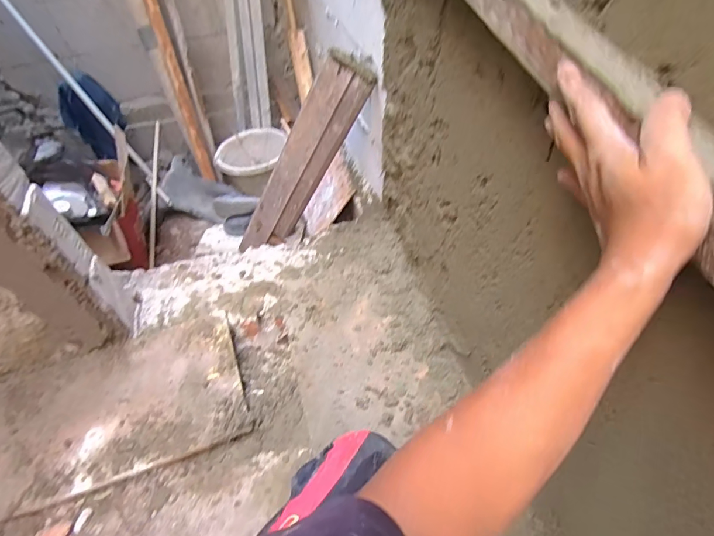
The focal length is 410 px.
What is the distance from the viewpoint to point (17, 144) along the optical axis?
170.0 cm

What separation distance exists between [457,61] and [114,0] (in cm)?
150.2

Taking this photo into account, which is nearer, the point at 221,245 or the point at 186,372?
the point at 186,372

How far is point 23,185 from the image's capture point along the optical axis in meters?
0.732

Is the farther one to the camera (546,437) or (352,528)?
(546,437)

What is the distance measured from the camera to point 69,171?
4.573 ft

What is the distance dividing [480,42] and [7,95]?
75.48 inches

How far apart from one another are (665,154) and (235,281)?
996 millimetres

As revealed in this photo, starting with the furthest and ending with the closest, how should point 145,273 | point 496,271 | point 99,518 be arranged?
1. point 145,273
2. point 99,518
3. point 496,271

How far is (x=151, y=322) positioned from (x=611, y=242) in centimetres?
102.2

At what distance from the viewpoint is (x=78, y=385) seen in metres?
0.927

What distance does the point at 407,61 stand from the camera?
2.407ft

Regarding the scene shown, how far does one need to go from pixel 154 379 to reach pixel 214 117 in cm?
129.5

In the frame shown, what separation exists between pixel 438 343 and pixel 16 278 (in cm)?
84.5

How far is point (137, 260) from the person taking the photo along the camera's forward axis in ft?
4.208

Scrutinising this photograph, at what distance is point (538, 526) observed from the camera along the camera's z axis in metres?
0.664

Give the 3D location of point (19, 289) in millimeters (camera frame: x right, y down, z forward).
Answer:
(-661, 43, 804)

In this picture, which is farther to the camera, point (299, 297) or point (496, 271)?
point (299, 297)

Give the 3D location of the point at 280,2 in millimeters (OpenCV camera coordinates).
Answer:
(-300, -1046, 1639)

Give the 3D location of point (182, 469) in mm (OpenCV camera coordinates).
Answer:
(-377, 434, 880)

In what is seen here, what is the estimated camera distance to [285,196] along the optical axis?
120.4cm

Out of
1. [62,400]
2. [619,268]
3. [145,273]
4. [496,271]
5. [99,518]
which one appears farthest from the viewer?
[145,273]

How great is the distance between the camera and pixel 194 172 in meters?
1.706
